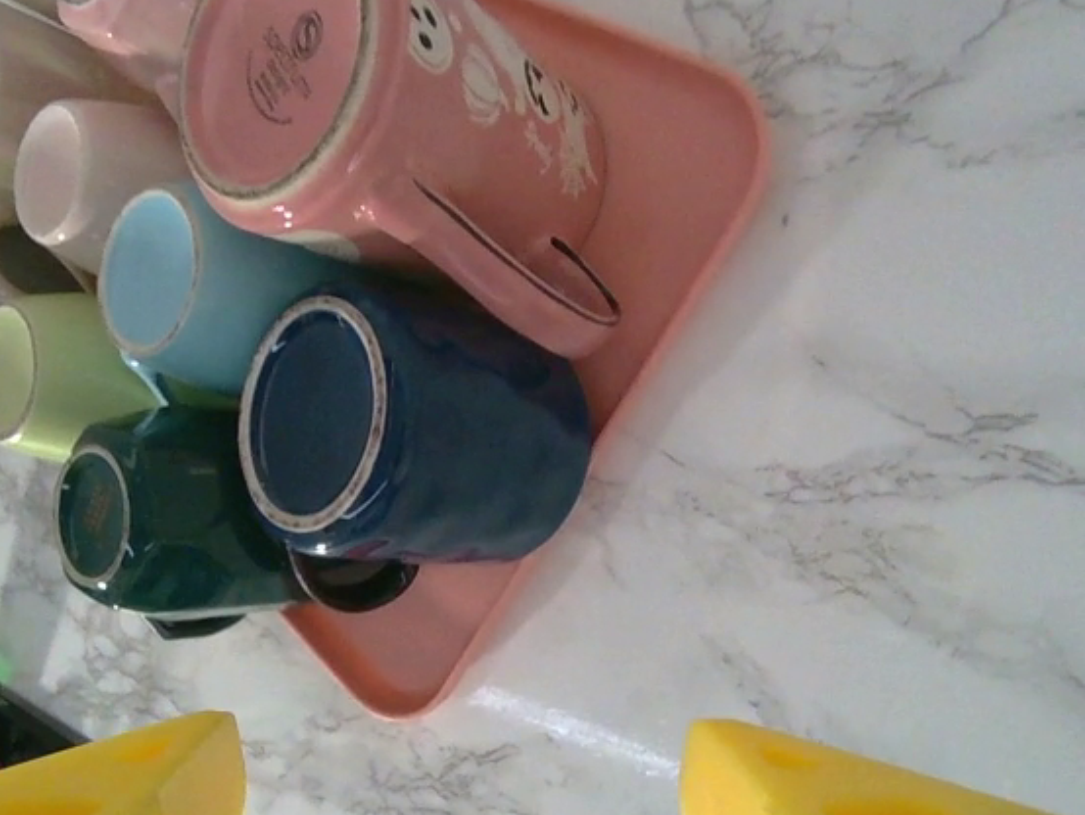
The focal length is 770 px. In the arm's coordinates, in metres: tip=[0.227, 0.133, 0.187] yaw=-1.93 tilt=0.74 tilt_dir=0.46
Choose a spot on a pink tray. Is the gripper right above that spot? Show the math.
Pink tray: pixel (686, 136)
Going straight down, the gripper lands at: (780, 597)
Gap right in the picture ≈ -0.025 m
Gap up in the picture ≈ 0.151 m
Picture right, in the arm's axes = (cos(yaw), sin(yaw)) = (cos(-1.93), sin(-1.93)) = (-0.352, -0.936)
Picture up, in the arm's axes = (-sin(yaw), cos(yaw)) = (0.936, -0.352)
Move = gap right × picture right + gap up × picture up = -0.025 × (-0.352, -0.936) + 0.151 × (0.936, -0.352) = (0.150, -0.030) m
Goal = tip + move = (0.227, 0.133) + (0.150, -0.030) = (0.377, 0.103) m
Length of the move = √(0.150² + (-0.030)²) = 0.153 m
Lined up (within 0.02 m)? 0.153 ≥ 0.02, so no
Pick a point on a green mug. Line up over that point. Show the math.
Green mug: pixel (47, 371)
Going straight down, the gripper lands at: (780, 597)
Gap right in the picture ≈ -0.245 m
Gap up in the picture ≈ 0.079 m
Picture right, in the arm's axes = (cos(yaw), sin(yaw)) = (cos(-1.93), sin(-1.93)) = (-0.352, -0.936)
Picture up, in the arm's axes = (-sin(yaw), cos(yaw)) = (0.936, -0.352)
Move = gap right × picture right + gap up × picture up = -0.245 × (-0.352, -0.936) + 0.079 × (0.936, -0.352) = (0.160, 0.202) m
Goal = tip + move = (0.227, 0.133) + (0.160, 0.202) = (0.387, 0.335) m
Length of the move = √(0.160² + 0.202²) = 0.258 m
Lined up already (within 0.02 m)? 0.258 ≥ 0.02, so no
